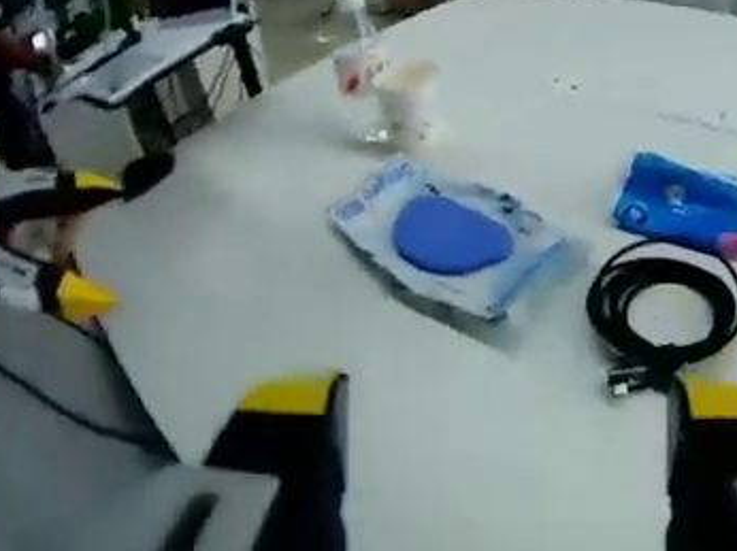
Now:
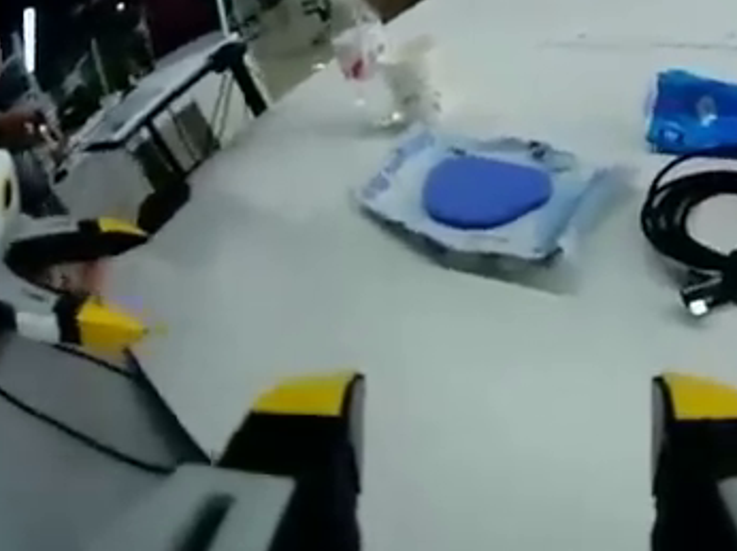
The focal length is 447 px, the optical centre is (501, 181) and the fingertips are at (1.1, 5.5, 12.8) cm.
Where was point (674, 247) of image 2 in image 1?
[610, 331]
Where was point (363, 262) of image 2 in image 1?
[327, 284]
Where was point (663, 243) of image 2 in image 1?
[602, 325]
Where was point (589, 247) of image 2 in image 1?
[537, 312]
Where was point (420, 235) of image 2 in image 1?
[384, 269]
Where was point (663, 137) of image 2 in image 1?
[628, 215]
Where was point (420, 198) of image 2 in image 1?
[390, 231]
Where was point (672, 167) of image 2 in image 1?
[628, 249]
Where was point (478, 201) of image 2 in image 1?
[443, 246]
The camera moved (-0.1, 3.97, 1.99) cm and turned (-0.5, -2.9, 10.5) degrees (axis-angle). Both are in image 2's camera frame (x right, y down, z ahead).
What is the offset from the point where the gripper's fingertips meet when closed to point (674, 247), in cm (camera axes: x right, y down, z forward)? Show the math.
In image 1: (610, 331)
Lens distortion: too large to triangulate
Depth ≈ 24.1 cm
Right of the camera ≈ 9.9 cm
Down from the camera ≈ 3.8 cm
Offset = (right, down, depth) - fingertips = (9.9, 3.8, 24.1) - (1.1, 5.5, 12.8) = (8.8, -1.7, 11.3) cm
If I closed now, would that point be between the fingertips? no
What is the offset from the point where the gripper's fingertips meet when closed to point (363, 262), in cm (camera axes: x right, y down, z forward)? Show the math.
In image 1: (327, 284)
Lens distortion: too large to triangulate
Depth ≈ 32.3 cm
Right of the camera ≈ -10.5 cm
Down from the camera ≈ 6.1 cm
Offset = (right, down, depth) - fingertips = (-10.5, 6.1, 32.3) - (1.1, 5.5, 12.8) = (-11.6, 0.6, 19.5) cm
If I closed now, would that point be between the fingertips? no
